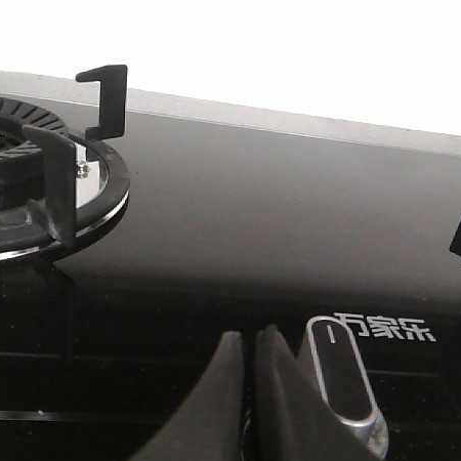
Distance of the silver-edged knob at <344, 393> from the lens? Answer in a sentence. The distance from the camera to the silver-edged knob at <344, 393> is 14.8 centimetres.
Shift needed to aim at the silver-edged knob at <344, 393>, excluding any forward motion? Answer in a sentence. For a straight-on approach to the silver-edged knob at <344, 393>, shift the end effector 2.7 centimetres to the right and 2.6 centimetres down.
